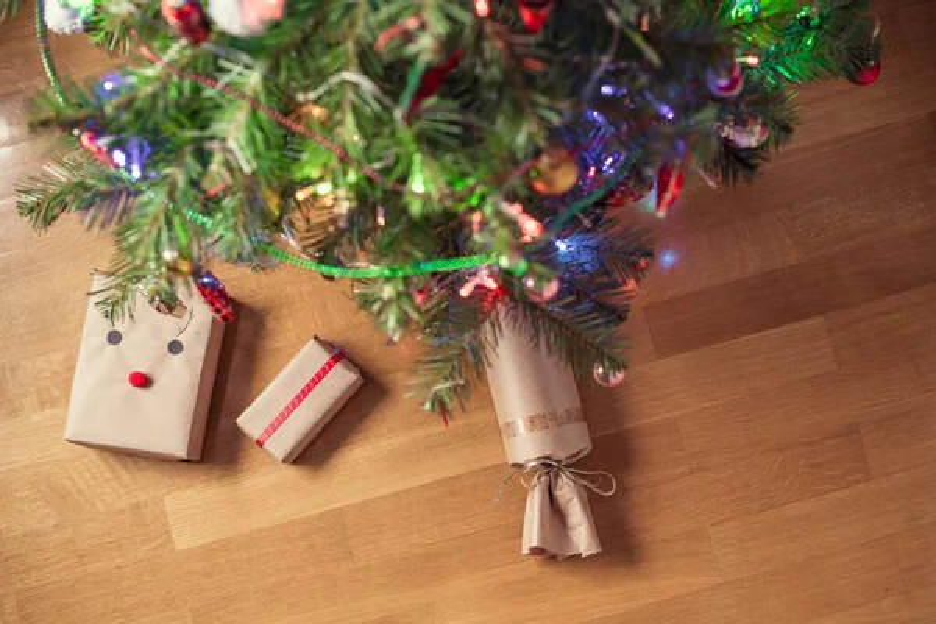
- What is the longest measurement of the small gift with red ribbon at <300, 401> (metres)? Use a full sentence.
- The actual length of the small gift with red ribbon at <300, 401> is close to 0.16 metres.
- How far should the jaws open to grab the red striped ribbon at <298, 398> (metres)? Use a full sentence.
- To grasp the red striped ribbon at <298, 398>, the gripper must open about 0.01 metres.
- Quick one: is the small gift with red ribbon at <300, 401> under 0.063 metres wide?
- no
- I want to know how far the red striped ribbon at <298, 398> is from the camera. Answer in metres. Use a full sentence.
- From the viewpoint of this photo, the red striped ribbon at <298, 398> is 1.71 metres away.
